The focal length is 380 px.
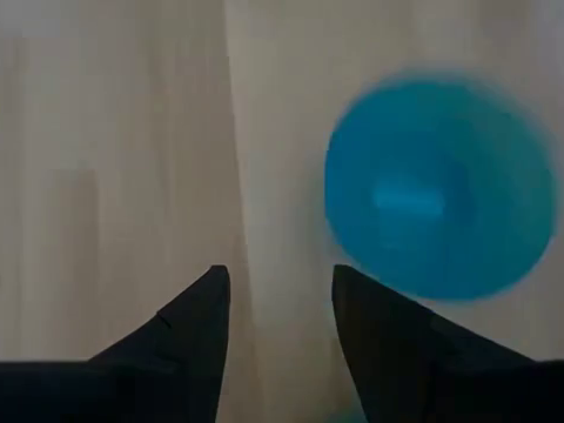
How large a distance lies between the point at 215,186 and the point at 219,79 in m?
0.07

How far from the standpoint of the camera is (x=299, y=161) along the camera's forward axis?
0.24m

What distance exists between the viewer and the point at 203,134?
0.780 ft

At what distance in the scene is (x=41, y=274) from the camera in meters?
0.21

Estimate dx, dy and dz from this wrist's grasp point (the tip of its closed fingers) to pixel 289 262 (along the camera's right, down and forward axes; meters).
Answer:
(0.003, 0.010, 0.116)

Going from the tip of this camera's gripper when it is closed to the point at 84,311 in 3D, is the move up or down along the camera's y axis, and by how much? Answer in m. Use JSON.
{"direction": "down", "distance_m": 0.037}

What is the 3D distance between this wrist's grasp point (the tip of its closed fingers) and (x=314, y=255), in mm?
120

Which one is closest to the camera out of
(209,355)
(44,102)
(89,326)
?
(209,355)

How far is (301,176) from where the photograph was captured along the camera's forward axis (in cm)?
23.9

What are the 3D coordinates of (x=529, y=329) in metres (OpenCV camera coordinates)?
(0.146, 0.070, 0.235)

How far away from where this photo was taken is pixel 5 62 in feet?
0.77

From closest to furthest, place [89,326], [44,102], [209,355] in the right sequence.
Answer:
[209,355]
[89,326]
[44,102]

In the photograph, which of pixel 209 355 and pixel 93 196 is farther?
pixel 93 196

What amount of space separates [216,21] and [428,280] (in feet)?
0.70

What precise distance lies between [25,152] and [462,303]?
0.922 ft

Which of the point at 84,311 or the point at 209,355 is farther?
the point at 84,311

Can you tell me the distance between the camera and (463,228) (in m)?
0.24

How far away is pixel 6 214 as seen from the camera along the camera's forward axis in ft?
0.70

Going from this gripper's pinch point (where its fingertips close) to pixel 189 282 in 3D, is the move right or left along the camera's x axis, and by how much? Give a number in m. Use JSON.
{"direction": "left", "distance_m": 0.055}

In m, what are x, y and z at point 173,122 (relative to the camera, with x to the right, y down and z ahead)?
(-0.069, -0.056, 0.237)

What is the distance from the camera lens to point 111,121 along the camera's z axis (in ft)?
0.76

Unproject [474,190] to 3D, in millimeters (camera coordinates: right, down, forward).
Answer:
(114, -12, 236)

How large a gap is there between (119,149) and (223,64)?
8.9cm

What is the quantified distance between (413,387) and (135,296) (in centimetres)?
18.1

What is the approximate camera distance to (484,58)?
27.5cm

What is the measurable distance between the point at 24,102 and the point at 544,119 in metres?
0.34
